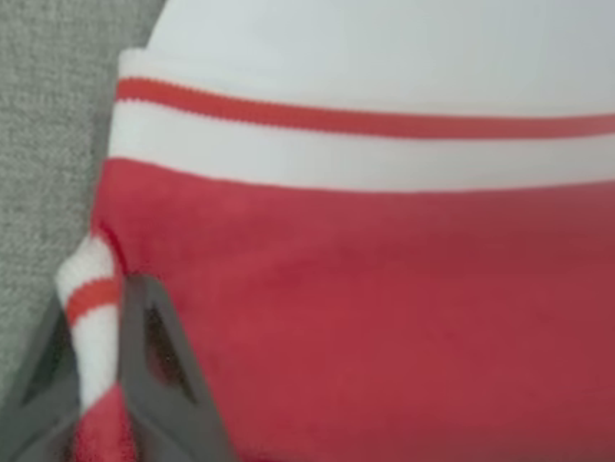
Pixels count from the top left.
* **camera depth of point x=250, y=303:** 10.3 cm
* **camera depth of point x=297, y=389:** 9.8 cm
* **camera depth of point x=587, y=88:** 15.6 cm
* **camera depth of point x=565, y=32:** 16.5 cm
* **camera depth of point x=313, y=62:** 13.6 cm
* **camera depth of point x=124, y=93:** 11.5 cm
